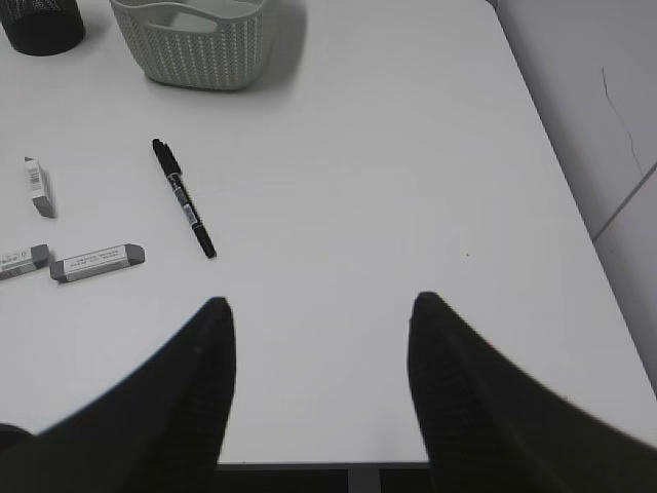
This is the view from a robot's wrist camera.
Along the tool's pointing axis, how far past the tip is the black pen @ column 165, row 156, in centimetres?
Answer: Approximately 33.8 centimetres.
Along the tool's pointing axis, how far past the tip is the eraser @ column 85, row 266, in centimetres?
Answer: Approximately 23.4 centimetres.
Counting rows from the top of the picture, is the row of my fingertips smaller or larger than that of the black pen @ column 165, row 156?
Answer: The row number is larger for the fingertips.
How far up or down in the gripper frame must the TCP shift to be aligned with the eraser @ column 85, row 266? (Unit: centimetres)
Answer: It's 10.9 centimetres down.
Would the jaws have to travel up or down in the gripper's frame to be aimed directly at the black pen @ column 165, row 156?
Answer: Move down.
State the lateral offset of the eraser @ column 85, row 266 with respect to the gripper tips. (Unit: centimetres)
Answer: It comes to 17.3 centimetres left.
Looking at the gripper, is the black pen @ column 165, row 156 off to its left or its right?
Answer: I'd say left.
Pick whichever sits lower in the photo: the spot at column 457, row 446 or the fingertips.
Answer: In the photo, the spot at column 457, row 446 appears lower than the fingertips.
